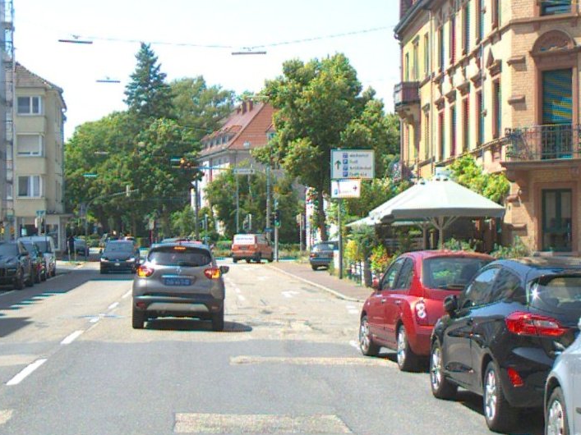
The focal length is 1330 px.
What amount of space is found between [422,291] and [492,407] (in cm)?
552

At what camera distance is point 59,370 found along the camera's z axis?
1626 centimetres

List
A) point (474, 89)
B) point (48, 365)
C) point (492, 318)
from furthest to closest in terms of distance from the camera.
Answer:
point (474, 89)
point (48, 365)
point (492, 318)

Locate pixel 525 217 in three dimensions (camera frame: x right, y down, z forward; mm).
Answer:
(7187, -16, 41142)

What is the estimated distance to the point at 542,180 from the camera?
40794 mm

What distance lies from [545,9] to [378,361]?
990 inches

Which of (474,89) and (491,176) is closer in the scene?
(491,176)

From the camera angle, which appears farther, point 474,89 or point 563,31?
point 474,89

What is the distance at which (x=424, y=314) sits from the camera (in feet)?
56.2

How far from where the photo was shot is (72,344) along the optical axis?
20.7 meters

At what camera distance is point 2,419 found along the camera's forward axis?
1173 cm

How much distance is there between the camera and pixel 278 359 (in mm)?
18057

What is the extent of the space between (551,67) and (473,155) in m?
7.40

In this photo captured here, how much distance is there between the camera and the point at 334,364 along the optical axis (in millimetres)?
17721

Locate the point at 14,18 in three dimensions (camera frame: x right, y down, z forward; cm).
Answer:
(-1506, -1037, 7198)

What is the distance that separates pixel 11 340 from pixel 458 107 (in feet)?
104

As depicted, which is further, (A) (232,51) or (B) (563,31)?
(A) (232,51)

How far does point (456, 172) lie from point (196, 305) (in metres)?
25.2

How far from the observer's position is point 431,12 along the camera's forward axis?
56.3 metres

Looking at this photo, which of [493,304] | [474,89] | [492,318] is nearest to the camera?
[492,318]

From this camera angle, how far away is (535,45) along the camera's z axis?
134 feet

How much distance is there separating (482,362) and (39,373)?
20.8ft

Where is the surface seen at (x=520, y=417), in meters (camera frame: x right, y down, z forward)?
(1.95, 1.62, 11.35)
